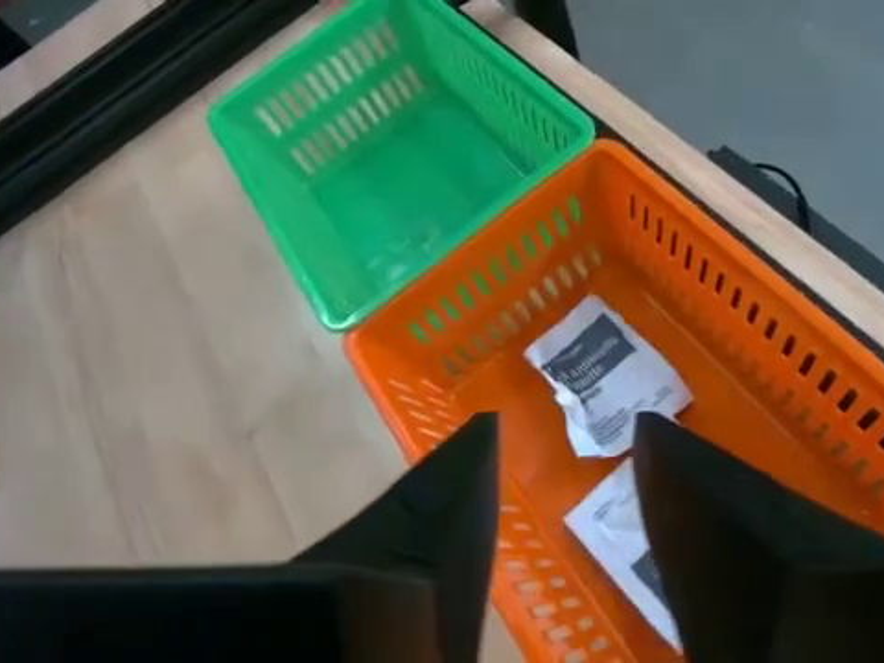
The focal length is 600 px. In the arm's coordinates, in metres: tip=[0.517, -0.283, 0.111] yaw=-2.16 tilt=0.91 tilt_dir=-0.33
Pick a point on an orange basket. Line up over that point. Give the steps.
Orange basket: pixel (783, 398)
Where the gripper would land: (649, 535)
Offset right in the picture ≈ 0.048 m
Offset up in the picture ≈ 0.037 m
Picture right, in the arm's axes = (cos(yaw), sin(yaw)) = (cos(-2.16), sin(-2.16)) = (-0.556, -0.831)
Picture up, in the arm's axes = (-sin(yaw), cos(yaw)) = (0.831, -0.556)
Move = offset right * picture right + offset up * picture up = 0.048 * (-0.556, -0.831) + 0.037 * (0.831, -0.556) = (0.004, -0.060) m
New position = tip + move = (0.517, -0.283) + (0.004, -0.060) = (0.521, -0.343) m
Length of the move = sqrt(0.004^2 + (-0.060)^2) = 0.060 m
Lined up already (within 0.02 m)? 0.060 >= 0.02, so no
